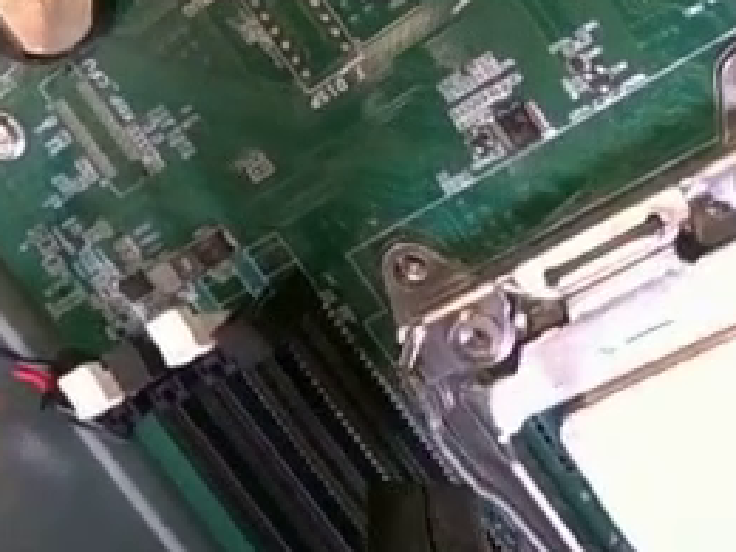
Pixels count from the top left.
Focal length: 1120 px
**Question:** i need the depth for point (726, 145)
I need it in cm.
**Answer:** 14.8

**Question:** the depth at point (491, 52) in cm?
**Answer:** 15.4

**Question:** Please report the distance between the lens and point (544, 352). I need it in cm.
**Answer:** 16.3

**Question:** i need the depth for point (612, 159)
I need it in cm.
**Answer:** 15.6

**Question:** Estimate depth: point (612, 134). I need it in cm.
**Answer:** 15.4

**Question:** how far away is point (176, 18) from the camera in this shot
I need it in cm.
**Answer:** 16.4

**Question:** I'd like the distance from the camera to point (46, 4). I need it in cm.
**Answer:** 16.3

